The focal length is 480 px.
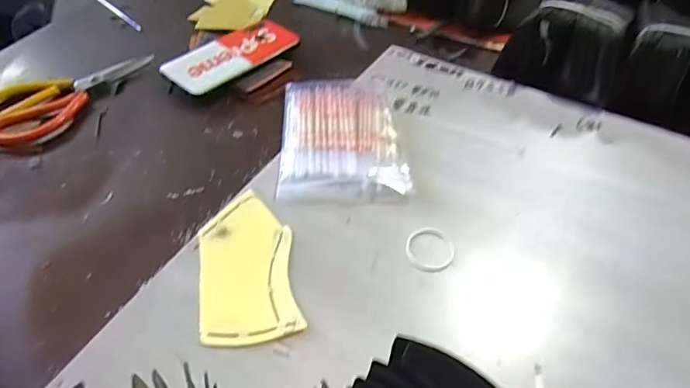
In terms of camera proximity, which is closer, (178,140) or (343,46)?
(178,140)

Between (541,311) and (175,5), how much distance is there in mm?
637

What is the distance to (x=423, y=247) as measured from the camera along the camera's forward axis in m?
0.404

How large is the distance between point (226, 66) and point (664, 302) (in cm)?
48.9

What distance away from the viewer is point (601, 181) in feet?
1.500

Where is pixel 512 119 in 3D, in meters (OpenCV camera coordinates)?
(0.187, -0.084, 0.531)

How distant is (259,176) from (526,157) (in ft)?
0.885

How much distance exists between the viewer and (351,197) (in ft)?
1.433

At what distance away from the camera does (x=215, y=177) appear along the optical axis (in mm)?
462

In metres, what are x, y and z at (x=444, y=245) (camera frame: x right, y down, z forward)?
(0.085, 0.044, 0.406)

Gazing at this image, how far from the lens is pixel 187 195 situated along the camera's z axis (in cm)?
44.3

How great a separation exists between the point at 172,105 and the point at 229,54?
9.7 cm

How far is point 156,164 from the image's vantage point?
1.543ft

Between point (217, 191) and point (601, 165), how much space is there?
37.8 cm

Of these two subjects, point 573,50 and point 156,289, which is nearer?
point 156,289

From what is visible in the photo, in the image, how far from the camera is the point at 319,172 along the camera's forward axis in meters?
0.449

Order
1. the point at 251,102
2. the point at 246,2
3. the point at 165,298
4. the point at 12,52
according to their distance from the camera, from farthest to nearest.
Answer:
the point at 246,2, the point at 12,52, the point at 251,102, the point at 165,298

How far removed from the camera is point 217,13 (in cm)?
68.5

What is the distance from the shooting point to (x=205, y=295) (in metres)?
0.365

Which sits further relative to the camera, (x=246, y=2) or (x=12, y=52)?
(x=246, y=2)

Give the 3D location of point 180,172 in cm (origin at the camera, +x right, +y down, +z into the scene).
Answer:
(-16.0, -2.1, 46.3)

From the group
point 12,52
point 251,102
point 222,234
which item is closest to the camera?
point 222,234

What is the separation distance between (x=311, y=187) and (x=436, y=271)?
0.447ft
